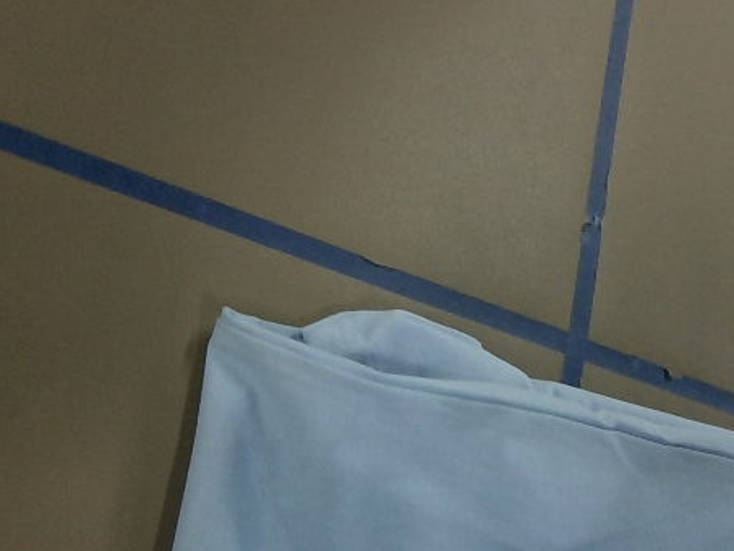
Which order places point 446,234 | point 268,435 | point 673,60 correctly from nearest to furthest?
1. point 268,435
2. point 446,234
3. point 673,60

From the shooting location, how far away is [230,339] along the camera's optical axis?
267 millimetres

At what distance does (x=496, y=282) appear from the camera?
319 mm

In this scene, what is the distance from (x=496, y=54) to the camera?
13.98 inches

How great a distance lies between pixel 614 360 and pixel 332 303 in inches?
5.17

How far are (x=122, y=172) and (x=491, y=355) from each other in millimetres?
156

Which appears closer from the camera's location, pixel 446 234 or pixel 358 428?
pixel 358 428

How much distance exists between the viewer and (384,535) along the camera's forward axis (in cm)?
26.4

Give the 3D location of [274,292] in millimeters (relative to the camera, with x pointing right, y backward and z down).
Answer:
(-35, -286, 7)

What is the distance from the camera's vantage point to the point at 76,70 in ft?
0.930

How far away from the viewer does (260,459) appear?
260 mm

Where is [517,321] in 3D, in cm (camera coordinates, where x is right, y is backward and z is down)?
(6.4, -31.6, 2.0)

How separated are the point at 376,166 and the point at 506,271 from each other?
0.233ft

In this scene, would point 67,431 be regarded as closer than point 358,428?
Yes

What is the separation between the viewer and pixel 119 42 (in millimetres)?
292

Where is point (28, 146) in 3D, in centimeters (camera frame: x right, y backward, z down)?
(-11.7, -26.9, -4.4)

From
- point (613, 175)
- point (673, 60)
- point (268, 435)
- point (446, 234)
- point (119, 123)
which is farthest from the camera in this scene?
point (673, 60)

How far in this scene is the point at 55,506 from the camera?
240 mm

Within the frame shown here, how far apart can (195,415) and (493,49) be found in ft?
0.706

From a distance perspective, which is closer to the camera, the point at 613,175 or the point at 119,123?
the point at 119,123

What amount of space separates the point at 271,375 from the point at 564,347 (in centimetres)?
13.1

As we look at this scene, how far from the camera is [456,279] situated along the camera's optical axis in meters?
0.312

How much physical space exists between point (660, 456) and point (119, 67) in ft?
0.871
